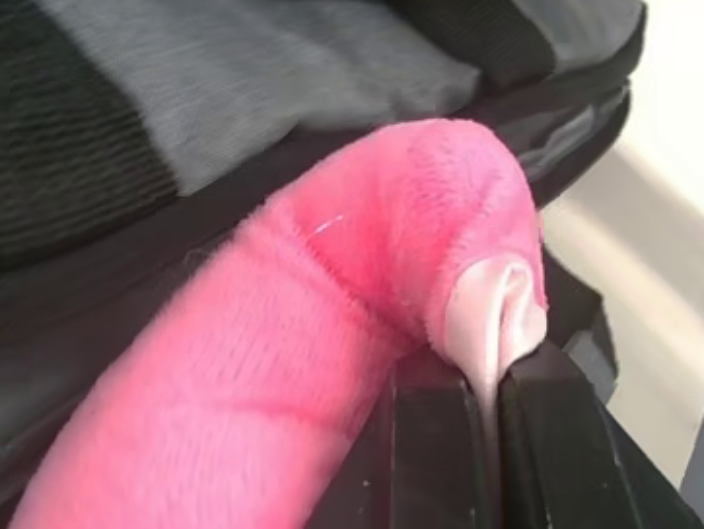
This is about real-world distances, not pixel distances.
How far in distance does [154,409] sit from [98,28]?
0.066 meters

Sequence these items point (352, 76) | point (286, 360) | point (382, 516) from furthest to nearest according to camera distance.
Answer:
point (352, 76), point (286, 360), point (382, 516)

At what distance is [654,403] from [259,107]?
147 mm

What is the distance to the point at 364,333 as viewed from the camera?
0.304ft

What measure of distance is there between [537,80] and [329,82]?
0.079 m

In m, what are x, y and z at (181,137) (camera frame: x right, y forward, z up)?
(-0.025, 0.116, 0.019)

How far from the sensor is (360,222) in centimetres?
9.5

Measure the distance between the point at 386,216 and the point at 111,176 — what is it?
0.038 meters

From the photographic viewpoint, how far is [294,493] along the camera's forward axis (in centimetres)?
7.6

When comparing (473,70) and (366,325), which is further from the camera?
(473,70)

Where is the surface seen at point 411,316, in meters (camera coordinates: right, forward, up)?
(0.007, 0.091, -0.006)

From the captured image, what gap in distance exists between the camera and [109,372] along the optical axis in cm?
9.0

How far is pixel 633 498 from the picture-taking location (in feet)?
0.203

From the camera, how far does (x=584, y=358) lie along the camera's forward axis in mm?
195

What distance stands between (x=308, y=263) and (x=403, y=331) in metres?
0.014

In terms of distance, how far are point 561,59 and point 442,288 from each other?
14.8cm

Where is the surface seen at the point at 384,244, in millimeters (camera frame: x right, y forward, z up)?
(4, 93, 2)

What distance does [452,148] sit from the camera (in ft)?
0.322

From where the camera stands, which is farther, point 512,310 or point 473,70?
point 473,70

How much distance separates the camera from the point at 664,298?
0.254m

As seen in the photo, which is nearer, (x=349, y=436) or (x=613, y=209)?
(x=349, y=436)

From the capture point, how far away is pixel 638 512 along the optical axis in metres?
0.061

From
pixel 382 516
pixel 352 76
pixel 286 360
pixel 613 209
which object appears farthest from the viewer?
pixel 613 209
